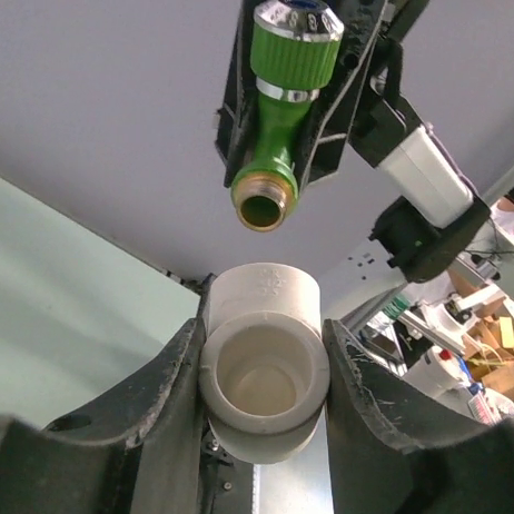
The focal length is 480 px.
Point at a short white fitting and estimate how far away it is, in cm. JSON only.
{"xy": [265, 362], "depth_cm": 12.7}
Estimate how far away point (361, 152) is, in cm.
39.8
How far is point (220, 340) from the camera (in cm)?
12.4
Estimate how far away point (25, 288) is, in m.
0.641
